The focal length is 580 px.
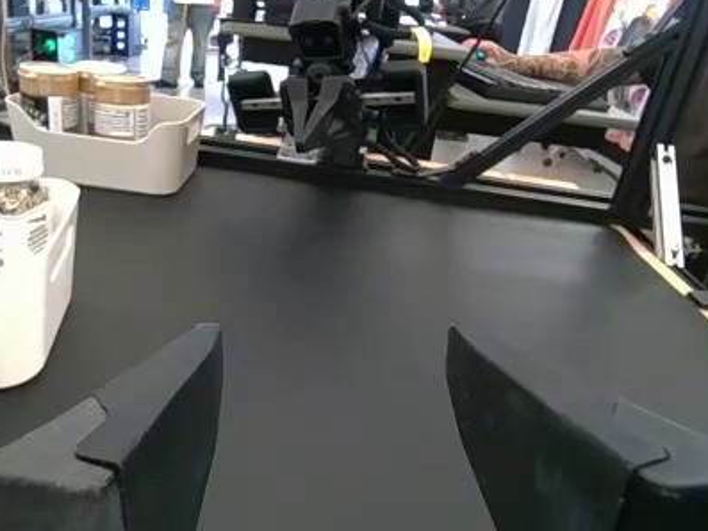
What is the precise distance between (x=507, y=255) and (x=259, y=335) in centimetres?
30.5

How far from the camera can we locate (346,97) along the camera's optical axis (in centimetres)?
52.1

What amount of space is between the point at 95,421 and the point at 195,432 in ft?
0.07

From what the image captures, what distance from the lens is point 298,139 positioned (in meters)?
0.49

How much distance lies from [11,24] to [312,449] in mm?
4327

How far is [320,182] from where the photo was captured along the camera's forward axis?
715 millimetres

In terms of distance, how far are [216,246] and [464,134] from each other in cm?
71.8

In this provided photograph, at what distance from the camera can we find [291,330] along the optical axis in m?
0.41

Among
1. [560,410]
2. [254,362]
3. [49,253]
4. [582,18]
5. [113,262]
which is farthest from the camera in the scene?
[582,18]

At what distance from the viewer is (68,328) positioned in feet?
1.19

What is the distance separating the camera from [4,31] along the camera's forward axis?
350.8 centimetres

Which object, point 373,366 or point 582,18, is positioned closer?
point 373,366

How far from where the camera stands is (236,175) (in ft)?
2.28

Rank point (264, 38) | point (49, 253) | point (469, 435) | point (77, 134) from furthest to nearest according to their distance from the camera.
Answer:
1. point (264, 38)
2. point (77, 134)
3. point (49, 253)
4. point (469, 435)

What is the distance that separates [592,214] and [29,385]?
0.66 meters

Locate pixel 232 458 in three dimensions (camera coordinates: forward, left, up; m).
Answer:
(0.291, 0.062, -0.099)

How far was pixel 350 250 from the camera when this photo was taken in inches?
21.69

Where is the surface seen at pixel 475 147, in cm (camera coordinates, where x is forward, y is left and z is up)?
(110.4, -22.0, 22.0)

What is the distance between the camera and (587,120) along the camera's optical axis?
106.9 cm

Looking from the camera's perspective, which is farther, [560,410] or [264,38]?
[264,38]

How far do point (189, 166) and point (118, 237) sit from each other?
0.598 ft

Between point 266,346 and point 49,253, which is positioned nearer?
point 49,253

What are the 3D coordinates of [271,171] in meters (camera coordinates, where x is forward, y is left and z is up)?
(0.718, 0.104, 0.117)
